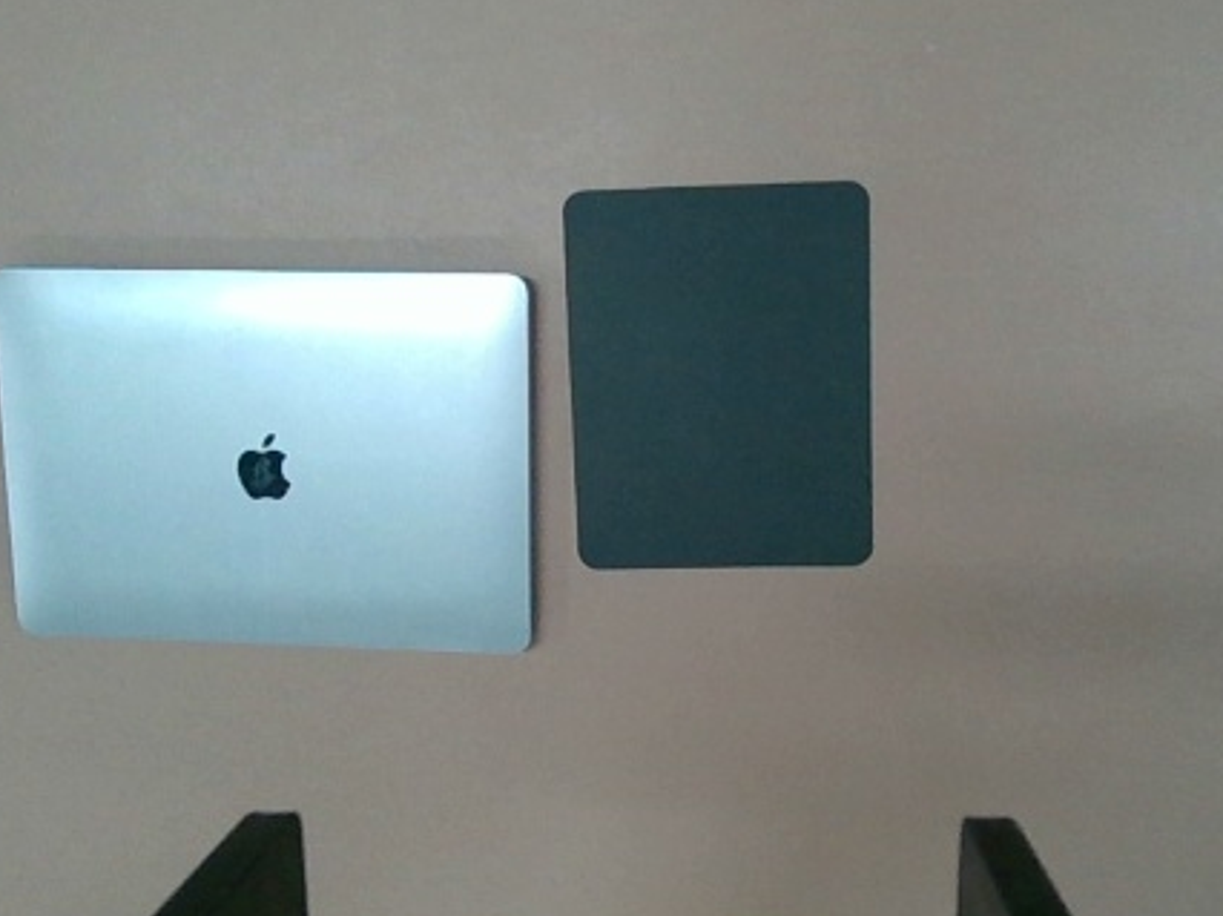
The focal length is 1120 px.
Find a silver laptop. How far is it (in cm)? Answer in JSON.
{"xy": [254, 455], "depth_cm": 62.3}
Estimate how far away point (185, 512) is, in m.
0.631
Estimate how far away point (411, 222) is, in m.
0.608
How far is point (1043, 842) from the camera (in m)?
0.638
